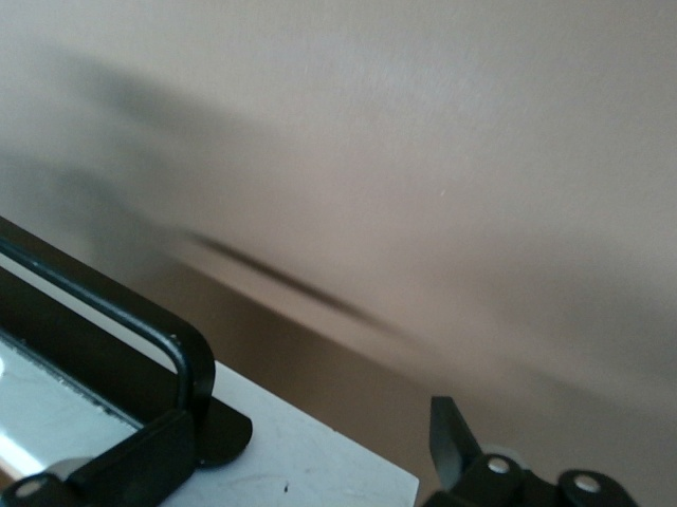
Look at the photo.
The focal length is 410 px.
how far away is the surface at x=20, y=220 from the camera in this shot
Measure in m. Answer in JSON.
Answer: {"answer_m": 0.390}
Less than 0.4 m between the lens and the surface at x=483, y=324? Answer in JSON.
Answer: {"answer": true}
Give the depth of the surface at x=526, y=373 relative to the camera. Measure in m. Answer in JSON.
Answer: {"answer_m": 0.242}
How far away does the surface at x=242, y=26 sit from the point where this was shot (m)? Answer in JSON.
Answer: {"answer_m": 0.267}
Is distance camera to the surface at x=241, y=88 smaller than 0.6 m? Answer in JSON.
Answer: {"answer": true}
